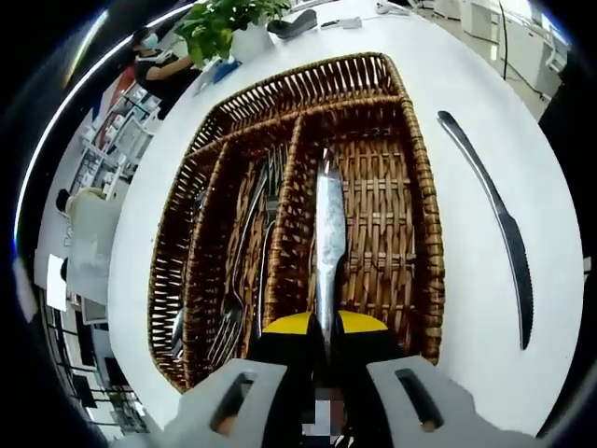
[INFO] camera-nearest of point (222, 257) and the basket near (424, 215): The basket near (424, 215)
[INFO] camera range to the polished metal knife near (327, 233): 130mm
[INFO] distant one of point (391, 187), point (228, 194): Point (228, 194)
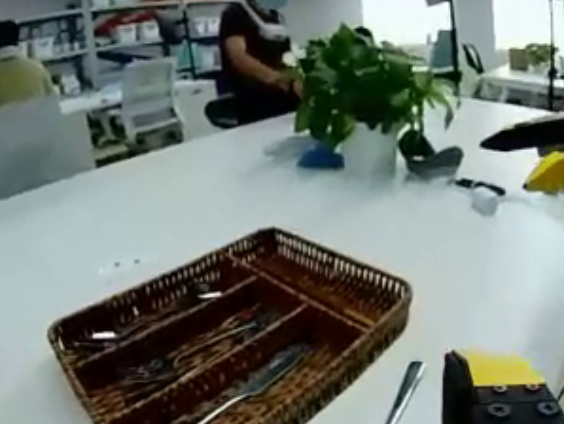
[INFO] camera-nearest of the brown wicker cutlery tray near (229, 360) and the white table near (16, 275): The brown wicker cutlery tray
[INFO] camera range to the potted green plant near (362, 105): 802mm
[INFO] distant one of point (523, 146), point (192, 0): Point (192, 0)
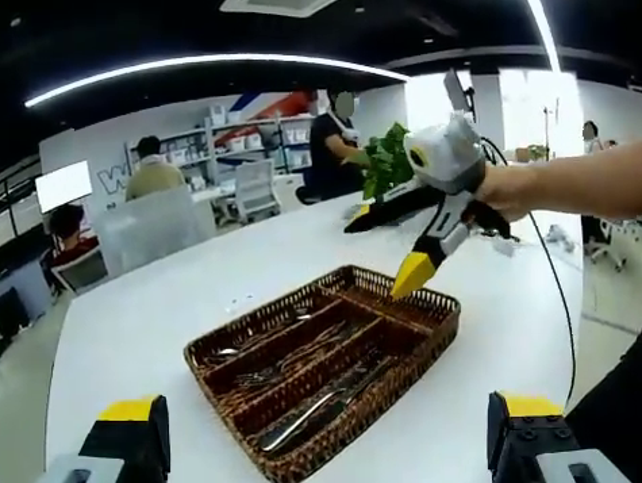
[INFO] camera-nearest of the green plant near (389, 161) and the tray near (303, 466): The tray
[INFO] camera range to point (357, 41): 3857mm
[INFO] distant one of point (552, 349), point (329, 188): Point (329, 188)
